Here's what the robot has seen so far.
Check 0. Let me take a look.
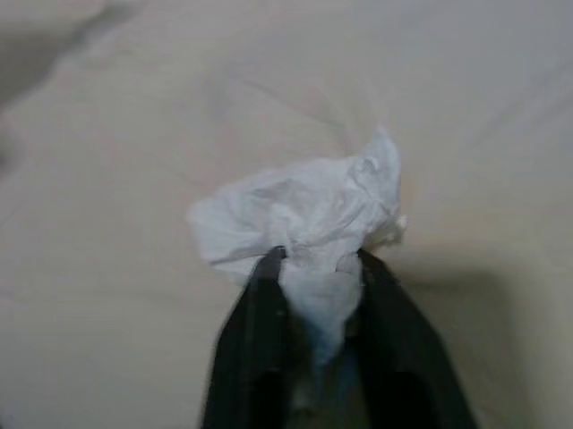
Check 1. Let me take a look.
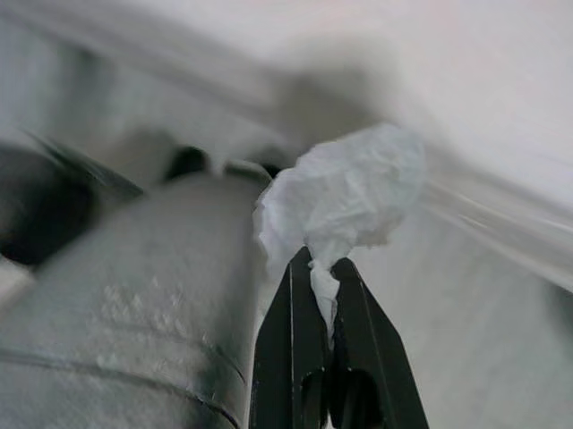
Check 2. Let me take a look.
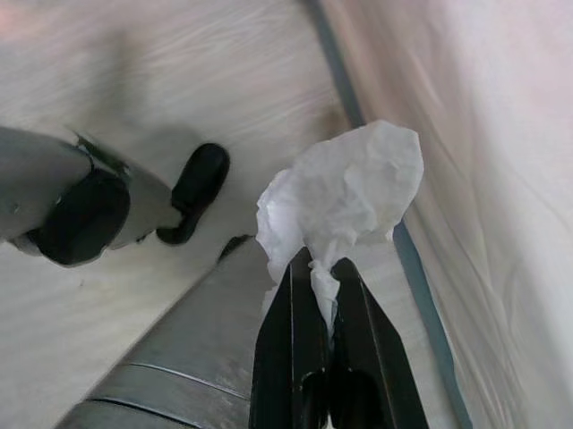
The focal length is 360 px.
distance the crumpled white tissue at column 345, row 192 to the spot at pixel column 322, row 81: 21.6 inches.
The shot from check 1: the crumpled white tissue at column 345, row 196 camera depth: 3.9 inches.
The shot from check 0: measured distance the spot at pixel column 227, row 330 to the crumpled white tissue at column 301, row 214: 1.7 inches.
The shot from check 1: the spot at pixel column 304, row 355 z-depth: 2.6 inches.
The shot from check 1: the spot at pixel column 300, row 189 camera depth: 4.1 inches.
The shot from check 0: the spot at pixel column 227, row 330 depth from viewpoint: 2.7 inches.
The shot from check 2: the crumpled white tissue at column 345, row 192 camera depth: 3.8 inches.
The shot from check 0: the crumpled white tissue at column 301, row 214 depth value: 4.0 inches.
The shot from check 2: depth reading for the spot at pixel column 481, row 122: 8.5 inches.
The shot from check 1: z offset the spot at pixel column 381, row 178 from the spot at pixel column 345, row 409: 1.2 inches.
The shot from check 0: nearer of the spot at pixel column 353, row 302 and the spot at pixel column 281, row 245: The spot at pixel column 353, row 302.
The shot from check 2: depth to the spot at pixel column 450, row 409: 23.3 inches.
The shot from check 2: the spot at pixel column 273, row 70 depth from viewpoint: 24.0 inches.
